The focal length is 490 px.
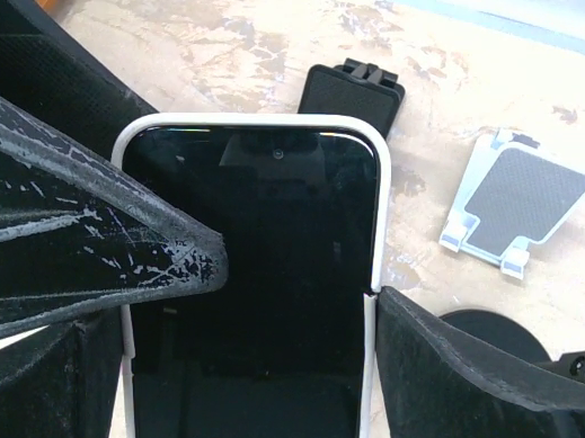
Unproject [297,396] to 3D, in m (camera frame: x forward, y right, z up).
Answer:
(0.141, 0.001, -0.052)

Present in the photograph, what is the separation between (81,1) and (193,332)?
1.562 ft

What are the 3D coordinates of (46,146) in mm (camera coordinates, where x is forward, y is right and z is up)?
(90, -47, 14)

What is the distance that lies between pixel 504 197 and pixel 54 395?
0.340 meters

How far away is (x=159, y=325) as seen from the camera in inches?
5.29

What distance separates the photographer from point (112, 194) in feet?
0.320

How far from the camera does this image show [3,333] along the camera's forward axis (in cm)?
9.9

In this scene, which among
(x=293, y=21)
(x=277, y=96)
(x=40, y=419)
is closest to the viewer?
(x=40, y=419)

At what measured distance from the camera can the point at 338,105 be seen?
365mm

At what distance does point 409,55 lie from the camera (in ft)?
1.571

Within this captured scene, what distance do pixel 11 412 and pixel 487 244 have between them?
0.374 metres

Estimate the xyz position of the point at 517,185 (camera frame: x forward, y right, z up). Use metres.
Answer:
(0.352, 0.155, 0.023)

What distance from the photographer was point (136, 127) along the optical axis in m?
0.127

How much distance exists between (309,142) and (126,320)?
0.230 ft

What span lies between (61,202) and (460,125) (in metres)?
0.415

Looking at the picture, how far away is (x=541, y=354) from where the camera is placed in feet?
1.205

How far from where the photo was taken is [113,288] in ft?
0.351

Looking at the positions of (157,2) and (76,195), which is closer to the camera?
(76,195)

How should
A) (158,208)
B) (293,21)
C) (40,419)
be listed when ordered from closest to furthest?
(40,419), (158,208), (293,21)

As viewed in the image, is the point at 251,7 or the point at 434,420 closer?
the point at 434,420

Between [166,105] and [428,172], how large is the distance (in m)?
0.244

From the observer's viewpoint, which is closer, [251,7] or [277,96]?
[277,96]

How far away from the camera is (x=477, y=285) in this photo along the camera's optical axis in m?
0.401
